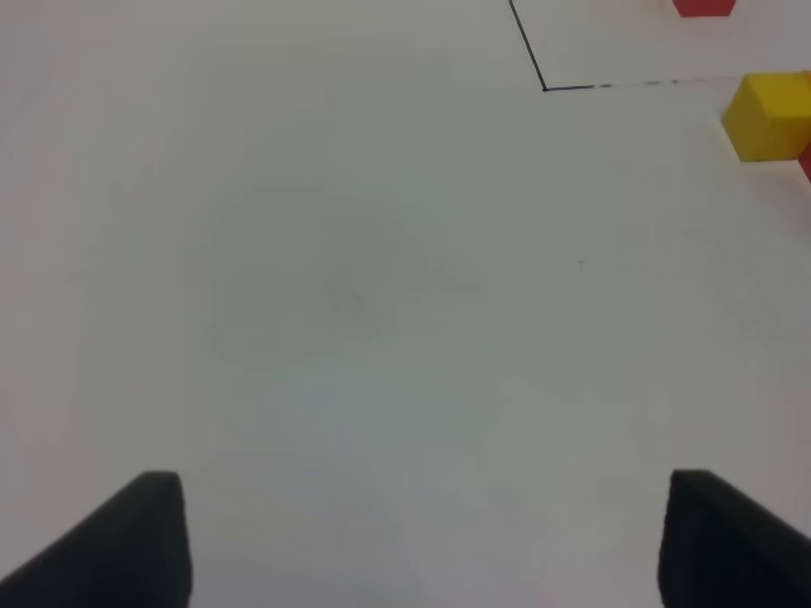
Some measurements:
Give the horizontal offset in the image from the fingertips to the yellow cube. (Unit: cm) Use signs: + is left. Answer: -21.1
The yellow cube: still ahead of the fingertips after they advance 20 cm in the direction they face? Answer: yes
